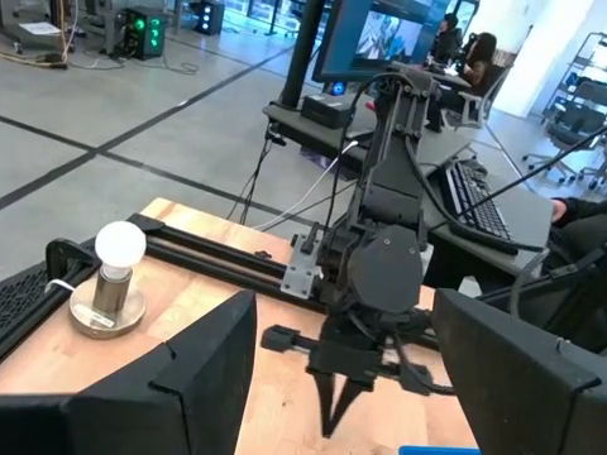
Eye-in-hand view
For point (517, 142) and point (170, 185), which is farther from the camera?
Point (517, 142)
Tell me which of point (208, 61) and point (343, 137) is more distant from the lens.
Point (208, 61)
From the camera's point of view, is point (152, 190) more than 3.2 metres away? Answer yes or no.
No
